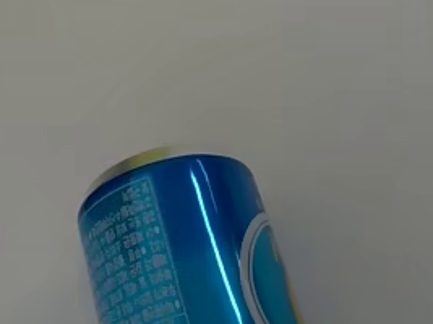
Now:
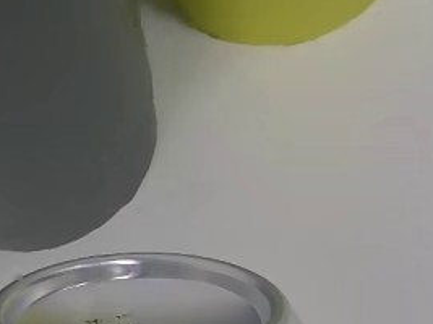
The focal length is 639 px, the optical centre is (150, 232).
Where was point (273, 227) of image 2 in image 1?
[61, 39]
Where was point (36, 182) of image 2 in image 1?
out of view
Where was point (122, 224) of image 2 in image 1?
out of view
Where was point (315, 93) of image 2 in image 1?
out of view
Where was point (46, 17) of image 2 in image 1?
out of view
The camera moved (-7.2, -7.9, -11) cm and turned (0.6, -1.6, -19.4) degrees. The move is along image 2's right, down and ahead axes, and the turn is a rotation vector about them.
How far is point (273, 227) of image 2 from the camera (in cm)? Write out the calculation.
Same point in image 1: (61, 39)
Lens distortion: small
Without the rotation = (61, 39) rotated by (-0.6, 1.6, 19.4) degrees = (147, 31)
Disparity in y = 31 − 227 = -196 px
Pixels from centre = 31 − 232 = -201 px
Depth = (focal length × move down − pixels from centre × move ahead) / disparity = (639 × (-7.9) − (-201) × (-11)) / (-196) = (-5048.1 − 2211) / (-196) = -7259.1 / (-196) = 37.0 cm
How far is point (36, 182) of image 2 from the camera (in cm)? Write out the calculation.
Same point in image 1: out of view, so can't triangulate
Depth by eye ≈ 31.2 cm
